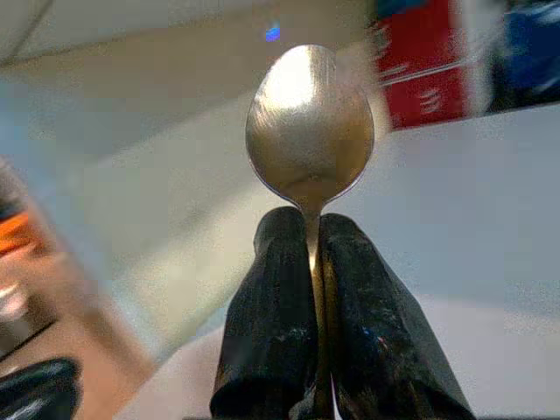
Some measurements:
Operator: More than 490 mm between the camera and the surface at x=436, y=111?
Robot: Yes.
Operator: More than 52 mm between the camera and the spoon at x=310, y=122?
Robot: Yes.
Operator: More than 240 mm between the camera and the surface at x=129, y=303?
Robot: Yes.
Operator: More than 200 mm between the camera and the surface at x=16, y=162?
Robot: Yes.
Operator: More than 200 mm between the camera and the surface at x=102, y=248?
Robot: Yes.
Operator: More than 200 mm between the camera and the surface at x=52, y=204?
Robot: Yes.
